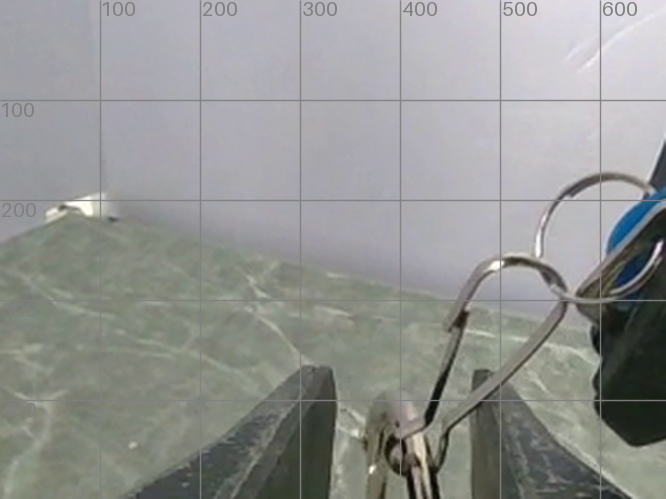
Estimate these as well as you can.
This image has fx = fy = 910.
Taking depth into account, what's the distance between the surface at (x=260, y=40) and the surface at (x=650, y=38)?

About 32.7 cm.

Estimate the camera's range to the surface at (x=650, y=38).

About 63.6 cm.

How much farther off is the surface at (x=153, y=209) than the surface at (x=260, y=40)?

About 12.4 cm.

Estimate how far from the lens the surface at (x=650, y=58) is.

About 64.1 cm.

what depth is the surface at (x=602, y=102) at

About 66.9 cm.

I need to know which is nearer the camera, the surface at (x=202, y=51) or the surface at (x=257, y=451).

The surface at (x=257, y=451).

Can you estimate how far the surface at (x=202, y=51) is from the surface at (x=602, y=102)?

About 35.4 cm.

